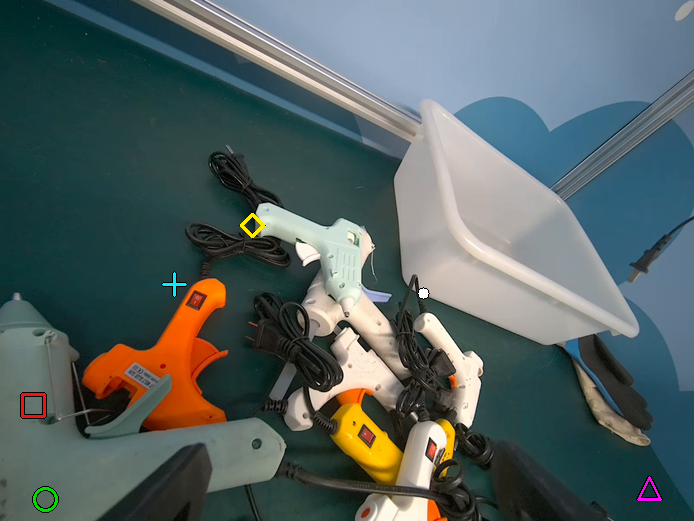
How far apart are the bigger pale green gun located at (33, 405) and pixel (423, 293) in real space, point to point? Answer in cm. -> Around 35.0 cm, point to point.
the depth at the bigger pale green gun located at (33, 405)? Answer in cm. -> The camera is 14.6 cm from the bigger pale green gun located at (33, 405).
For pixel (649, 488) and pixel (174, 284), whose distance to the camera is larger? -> The more distant is pixel (649, 488).
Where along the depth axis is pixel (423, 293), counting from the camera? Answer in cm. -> The depth is 38.1 cm.
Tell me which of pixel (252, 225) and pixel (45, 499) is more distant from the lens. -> Pixel (252, 225) is further.
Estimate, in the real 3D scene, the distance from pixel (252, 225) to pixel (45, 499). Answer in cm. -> ~23.1 cm
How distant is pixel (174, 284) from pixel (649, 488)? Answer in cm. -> It comes to 69.6 cm.
